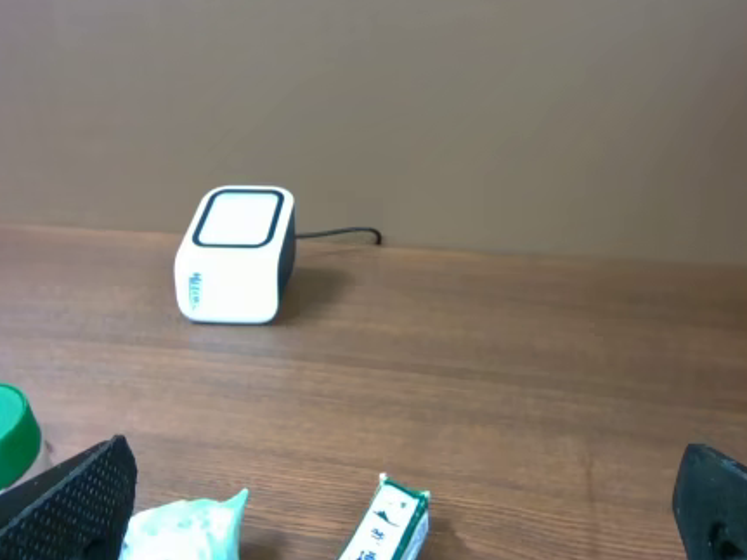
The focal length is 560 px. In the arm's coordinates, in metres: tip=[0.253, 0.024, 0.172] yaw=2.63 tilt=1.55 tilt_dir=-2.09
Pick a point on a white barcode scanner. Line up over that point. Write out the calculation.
White barcode scanner: at (234, 255)
Spot straight below the gripper: below the image
Error right in the image ≈ -0.144 m
Error up in the image ≈ 0.365 m
Image right, in the arm's axes = (cos(yaw), sin(yaw)) = (cos(2.63), sin(2.63)) = (-0.872, 0.490)
Image up, in the arm's axes = (-sin(yaw), cos(yaw)) = (-0.490, -0.872)
Move = error right × image right + error up × image up = -0.144 × (-0.872, 0.490) + 0.365 × (-0.490, -0.872) = (-0.053, -0.389) m
New position = tip + move = (0.253, 0.024) + (-0.053, -0.389) = (0.200, -0.365) m
Distance to move = √((-0.053)² + (-0.389)²) = 0.393 m
Already lined up (within 0.02 m)? 0.393 ≥ 0.02, so no
